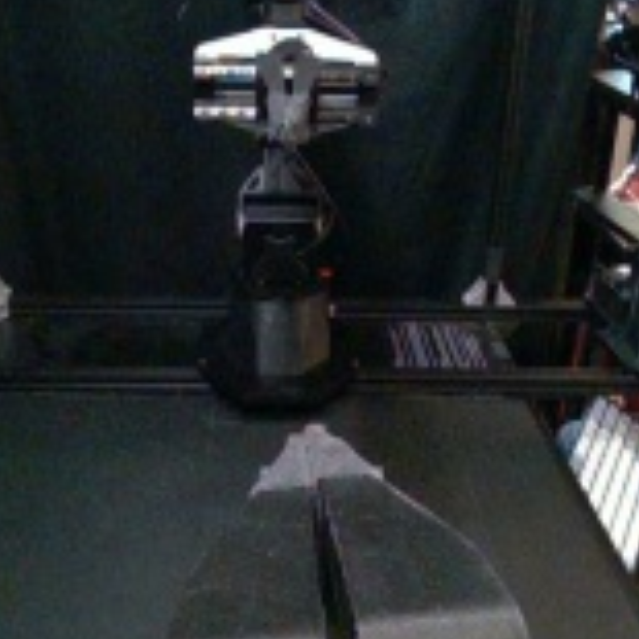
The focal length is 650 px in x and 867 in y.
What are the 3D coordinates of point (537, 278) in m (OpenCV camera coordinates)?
(0.341, -0.047, 1.030)

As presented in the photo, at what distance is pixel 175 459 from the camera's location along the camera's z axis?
2.214 feet

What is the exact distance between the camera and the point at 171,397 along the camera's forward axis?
0.762 metres

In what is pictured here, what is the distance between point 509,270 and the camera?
3.340ft

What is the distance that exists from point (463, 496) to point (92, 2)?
68.7 cm

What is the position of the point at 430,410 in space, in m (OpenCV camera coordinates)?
(0.132, 0.082, 0.773)

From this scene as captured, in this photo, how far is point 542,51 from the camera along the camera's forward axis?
0.946 meters

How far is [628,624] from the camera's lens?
542mm

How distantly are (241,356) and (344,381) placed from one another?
126 millimetres

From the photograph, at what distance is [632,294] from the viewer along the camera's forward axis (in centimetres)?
83.7

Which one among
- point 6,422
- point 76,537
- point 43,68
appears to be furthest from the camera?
point 43,68

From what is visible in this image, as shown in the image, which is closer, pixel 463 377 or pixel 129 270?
pixel 463 377

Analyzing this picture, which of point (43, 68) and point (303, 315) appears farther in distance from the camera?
point (43, 68)

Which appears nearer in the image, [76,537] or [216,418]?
[76,537]

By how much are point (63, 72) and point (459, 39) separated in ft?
1.811

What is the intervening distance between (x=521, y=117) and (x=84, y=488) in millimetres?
718

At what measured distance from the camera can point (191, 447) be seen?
0.693 metres

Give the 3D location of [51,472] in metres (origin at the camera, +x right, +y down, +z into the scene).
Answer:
(-0.278, 0.118, 0.650)

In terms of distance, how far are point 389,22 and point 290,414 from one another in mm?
440

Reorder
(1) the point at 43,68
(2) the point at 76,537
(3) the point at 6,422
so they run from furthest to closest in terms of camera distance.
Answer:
(1) the point at 43,68, (3) the point at 6,422, (2) the point at 76,537

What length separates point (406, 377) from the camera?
0.806 m

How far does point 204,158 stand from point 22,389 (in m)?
0.362

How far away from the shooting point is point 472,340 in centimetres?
91.4
